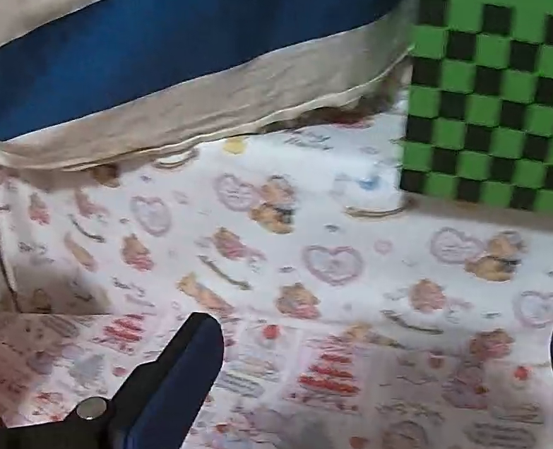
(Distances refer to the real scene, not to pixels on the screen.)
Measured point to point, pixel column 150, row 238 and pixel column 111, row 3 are 0.166 m apart.
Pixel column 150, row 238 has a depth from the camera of 0.311 m.
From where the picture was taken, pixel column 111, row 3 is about 0.201 m away.
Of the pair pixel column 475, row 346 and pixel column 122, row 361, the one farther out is pixel column 122, row 361.
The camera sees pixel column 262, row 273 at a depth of 0.286 m.
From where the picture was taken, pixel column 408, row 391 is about 0.251 m away.
